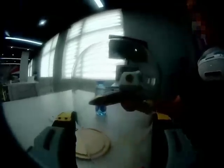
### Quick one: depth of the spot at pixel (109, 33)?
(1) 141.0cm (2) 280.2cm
(1) 141.0cm

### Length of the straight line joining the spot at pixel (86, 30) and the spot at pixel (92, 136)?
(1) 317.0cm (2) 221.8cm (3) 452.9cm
(2) 221.8cm

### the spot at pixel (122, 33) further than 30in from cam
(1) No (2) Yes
(2) Yes

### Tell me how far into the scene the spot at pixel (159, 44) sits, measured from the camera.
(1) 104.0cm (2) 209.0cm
(1) 104.0cm

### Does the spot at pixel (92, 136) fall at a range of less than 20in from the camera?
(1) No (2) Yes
(2) Yes

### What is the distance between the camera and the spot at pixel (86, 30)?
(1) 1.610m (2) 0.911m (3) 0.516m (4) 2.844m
(1) 1.610m

